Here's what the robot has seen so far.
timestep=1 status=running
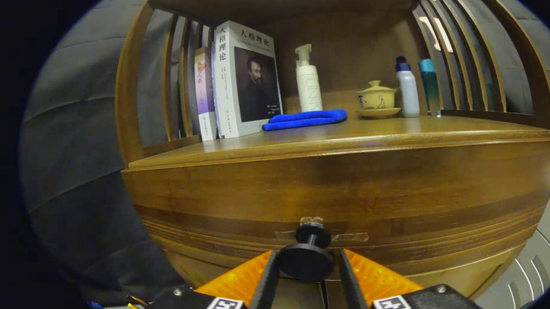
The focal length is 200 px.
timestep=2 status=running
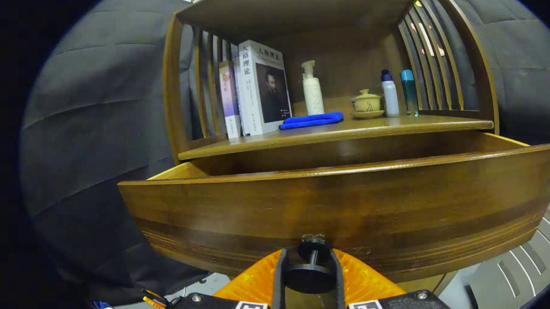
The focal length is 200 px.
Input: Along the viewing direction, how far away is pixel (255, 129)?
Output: About 46.5 cm
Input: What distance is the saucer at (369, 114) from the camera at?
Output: About 43.8 cm
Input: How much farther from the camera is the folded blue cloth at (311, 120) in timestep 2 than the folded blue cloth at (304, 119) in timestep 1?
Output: 11.6 cm
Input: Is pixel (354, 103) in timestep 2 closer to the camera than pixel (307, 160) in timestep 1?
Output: No
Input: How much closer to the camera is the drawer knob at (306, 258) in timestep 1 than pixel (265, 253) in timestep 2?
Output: 4.1 cm
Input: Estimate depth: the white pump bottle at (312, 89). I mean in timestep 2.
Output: About 49.7 cm
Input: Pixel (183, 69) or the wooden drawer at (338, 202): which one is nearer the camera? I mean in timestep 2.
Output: The wooden drawer at (338, 202)
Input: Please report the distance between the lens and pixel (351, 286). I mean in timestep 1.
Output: About 7.5 cm
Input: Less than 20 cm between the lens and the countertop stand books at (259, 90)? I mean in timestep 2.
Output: No
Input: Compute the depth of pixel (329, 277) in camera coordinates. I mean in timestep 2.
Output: About 9.5 cm
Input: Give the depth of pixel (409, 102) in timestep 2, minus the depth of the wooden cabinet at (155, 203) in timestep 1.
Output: 20.7 cm
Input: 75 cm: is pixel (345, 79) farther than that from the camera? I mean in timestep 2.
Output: No
